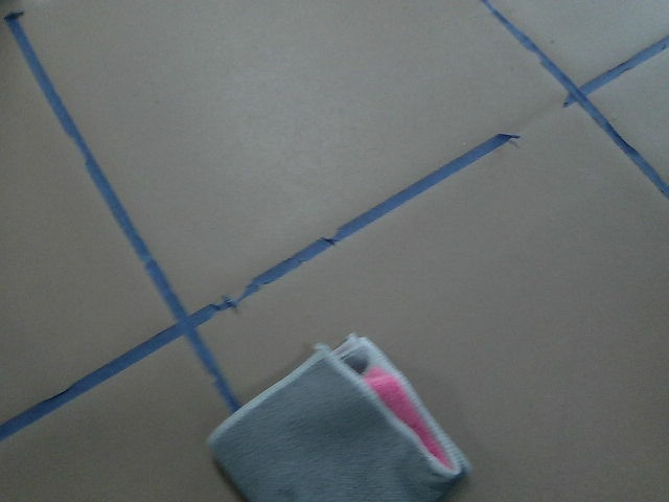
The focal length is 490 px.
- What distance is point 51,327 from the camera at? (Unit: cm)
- 35.7cm
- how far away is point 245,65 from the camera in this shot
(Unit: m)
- 0.444m
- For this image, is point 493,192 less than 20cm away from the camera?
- nope
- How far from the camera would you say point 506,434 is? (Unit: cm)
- 34.3cm
